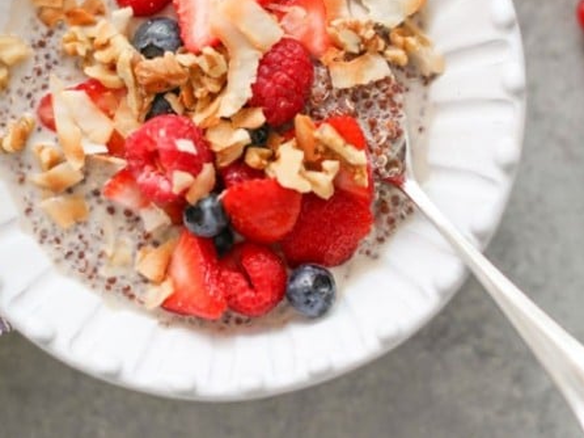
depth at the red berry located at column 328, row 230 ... 0.534 metres
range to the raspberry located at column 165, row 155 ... 0.518 metres
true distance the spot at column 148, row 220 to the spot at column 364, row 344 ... 0.072 metres
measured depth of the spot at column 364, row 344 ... 0.528 metres
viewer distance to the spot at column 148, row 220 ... 0.542 metres
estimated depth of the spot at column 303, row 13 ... 0.543 metres
